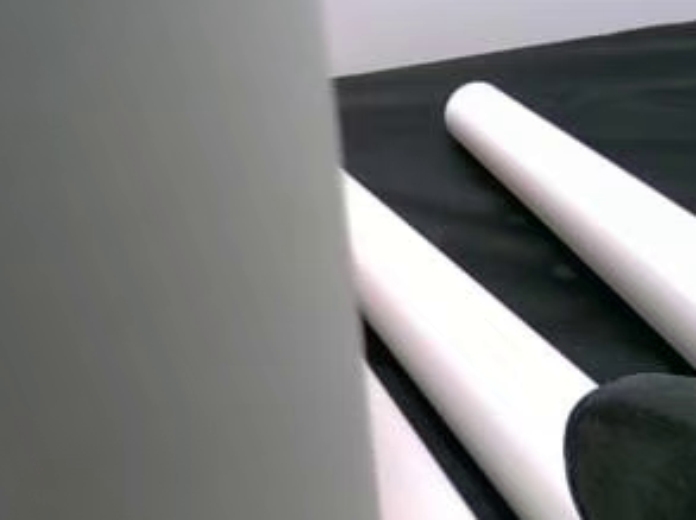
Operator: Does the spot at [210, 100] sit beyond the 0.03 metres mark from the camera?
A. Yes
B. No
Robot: A. Yes
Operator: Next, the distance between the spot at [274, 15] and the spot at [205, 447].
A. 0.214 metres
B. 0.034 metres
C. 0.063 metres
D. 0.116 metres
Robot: B. 0.034 metres
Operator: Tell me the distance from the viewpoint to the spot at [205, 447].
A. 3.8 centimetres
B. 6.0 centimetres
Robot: B. 6.0 centimetres
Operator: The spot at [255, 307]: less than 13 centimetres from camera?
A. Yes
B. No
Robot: A. Yes
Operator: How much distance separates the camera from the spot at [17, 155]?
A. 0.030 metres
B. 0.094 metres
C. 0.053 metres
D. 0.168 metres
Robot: C. 0.053 metres
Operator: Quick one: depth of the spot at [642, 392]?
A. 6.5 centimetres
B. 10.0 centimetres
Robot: B. 10.0 centimetres
